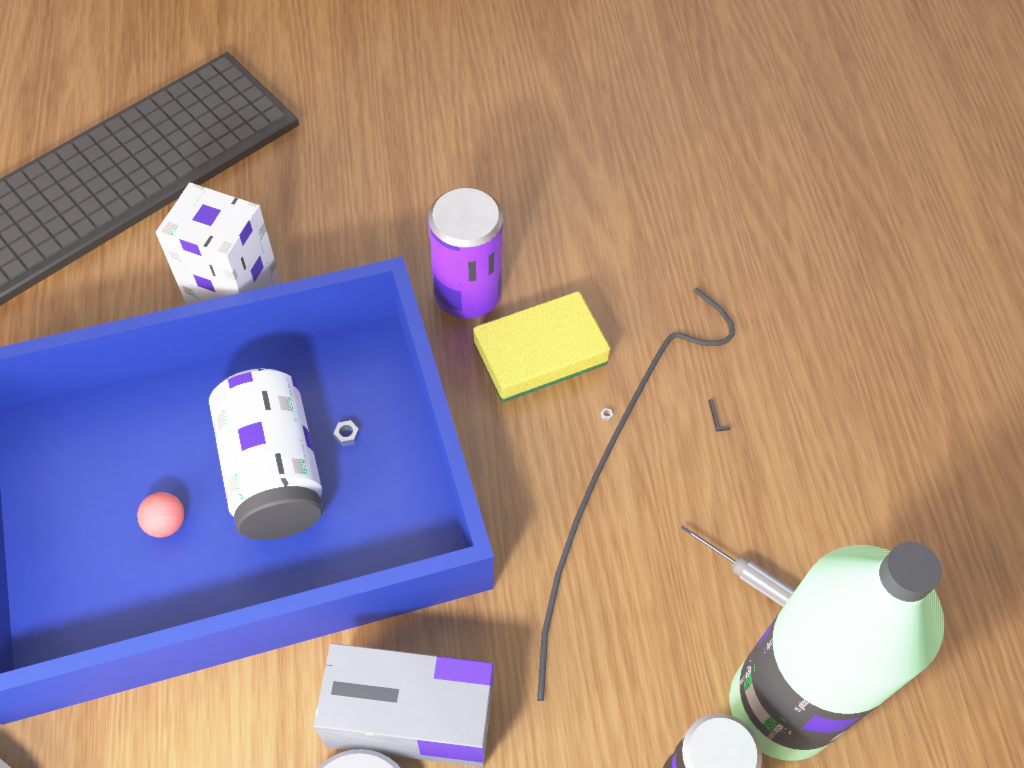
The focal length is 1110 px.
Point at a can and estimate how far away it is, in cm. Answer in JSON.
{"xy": [466, 252], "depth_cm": 96.4}
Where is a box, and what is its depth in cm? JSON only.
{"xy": [216, 245], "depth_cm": 95.3}
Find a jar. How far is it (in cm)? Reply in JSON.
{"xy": [266, 454], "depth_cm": 89.7}
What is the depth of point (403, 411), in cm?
100.7
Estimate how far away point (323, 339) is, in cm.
104.3
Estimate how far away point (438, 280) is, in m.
1.023
